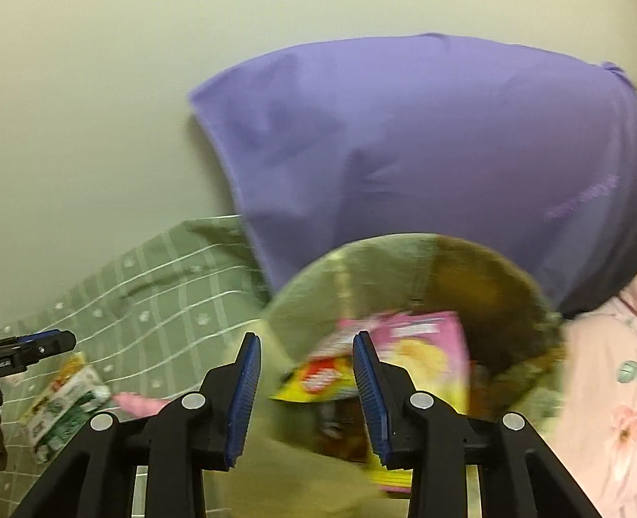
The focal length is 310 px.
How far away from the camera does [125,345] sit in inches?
14.96

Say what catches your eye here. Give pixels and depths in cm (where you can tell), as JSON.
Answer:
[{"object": "yellow-green bag", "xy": [305, 308], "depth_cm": 25.3}, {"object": "pink floral quilt", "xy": [634, 404]}, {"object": "purple pillow", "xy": [447, 166], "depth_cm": 32.8}]

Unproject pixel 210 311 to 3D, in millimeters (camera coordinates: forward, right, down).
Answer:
(359, -130, 63)

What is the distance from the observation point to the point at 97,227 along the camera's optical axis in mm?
385

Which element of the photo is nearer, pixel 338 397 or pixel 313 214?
pixel 338 397

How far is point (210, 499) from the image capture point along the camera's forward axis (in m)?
0.208

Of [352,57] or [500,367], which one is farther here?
[352,57]

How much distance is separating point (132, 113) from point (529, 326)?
48.0 cm

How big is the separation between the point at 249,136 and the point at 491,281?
292mm

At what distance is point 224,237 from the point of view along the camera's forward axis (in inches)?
15.34

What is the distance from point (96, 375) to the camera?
1.076 feet

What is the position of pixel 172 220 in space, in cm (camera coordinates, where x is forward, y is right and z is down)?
(42.0, -21.1, -5.7)

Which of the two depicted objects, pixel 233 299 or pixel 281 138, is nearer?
pixel 281 138

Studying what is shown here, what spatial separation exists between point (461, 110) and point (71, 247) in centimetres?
58.6

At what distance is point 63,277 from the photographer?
0.398 meters

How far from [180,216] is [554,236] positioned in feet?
1.969

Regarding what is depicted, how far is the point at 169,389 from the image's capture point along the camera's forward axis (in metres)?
0.320

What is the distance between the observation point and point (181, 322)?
0.359 metres
